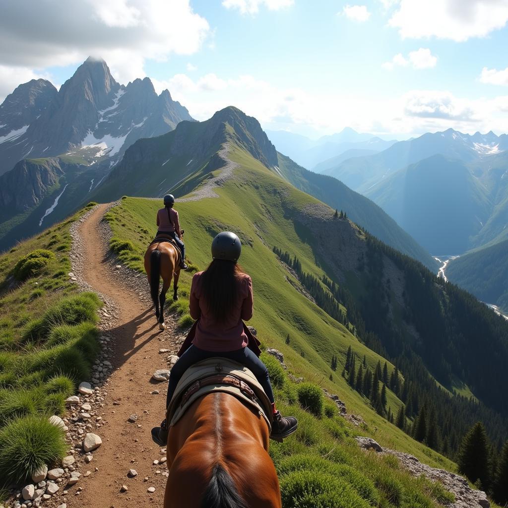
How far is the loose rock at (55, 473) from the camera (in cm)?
713.3
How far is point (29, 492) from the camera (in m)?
6.672
